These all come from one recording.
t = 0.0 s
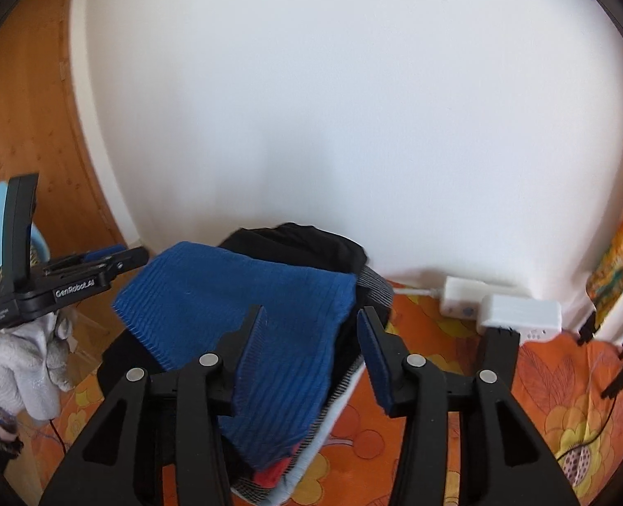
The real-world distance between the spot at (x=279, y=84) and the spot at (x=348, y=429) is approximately 38.1cm.
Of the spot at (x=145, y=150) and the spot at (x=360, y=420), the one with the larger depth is the spot at (x=145, y=150).
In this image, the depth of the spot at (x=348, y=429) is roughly 19.0cm.
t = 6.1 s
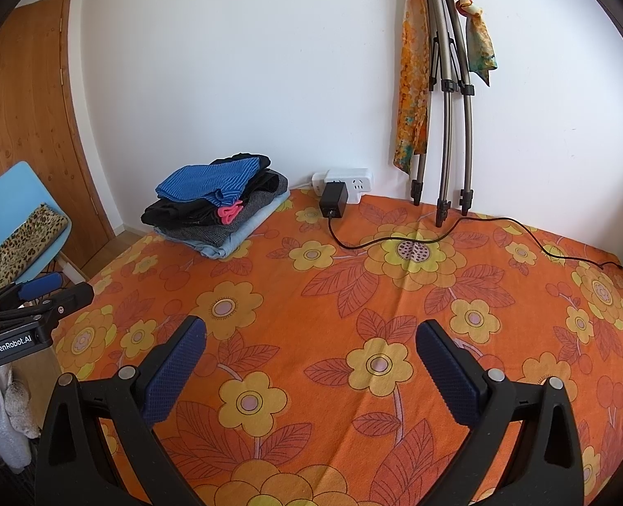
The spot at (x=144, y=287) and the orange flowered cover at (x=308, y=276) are 29.5cm apart.
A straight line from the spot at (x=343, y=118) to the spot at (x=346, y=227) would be 23.5cm long.
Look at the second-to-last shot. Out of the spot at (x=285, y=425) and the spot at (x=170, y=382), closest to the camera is the spot at (x=170, y=382).
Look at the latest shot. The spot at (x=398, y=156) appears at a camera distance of 44.8cm.
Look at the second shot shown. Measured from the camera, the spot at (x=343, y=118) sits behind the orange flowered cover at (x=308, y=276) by 11.5cm.
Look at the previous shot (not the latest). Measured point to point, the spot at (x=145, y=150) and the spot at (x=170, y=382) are 78.2cm apart.
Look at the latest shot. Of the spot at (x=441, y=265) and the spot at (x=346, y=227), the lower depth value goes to the spot at (x=441, y=265).
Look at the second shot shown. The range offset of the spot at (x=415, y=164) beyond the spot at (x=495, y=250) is 10.3cm.
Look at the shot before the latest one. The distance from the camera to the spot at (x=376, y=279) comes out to 24.8cm.
